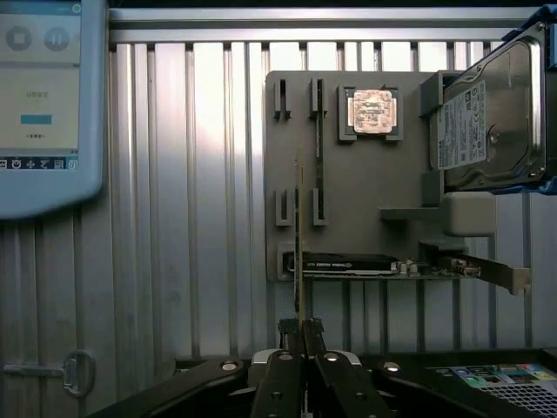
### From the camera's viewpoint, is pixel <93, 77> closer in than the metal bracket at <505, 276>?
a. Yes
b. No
b

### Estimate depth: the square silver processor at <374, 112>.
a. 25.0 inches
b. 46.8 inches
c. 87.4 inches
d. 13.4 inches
d

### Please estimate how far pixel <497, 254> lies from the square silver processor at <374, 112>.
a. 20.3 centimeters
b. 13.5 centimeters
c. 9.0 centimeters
a

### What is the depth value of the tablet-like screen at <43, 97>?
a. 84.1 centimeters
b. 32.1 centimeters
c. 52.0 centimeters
b

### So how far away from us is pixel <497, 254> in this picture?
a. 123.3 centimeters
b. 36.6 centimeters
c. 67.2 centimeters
b

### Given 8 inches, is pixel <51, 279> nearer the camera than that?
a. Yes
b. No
b

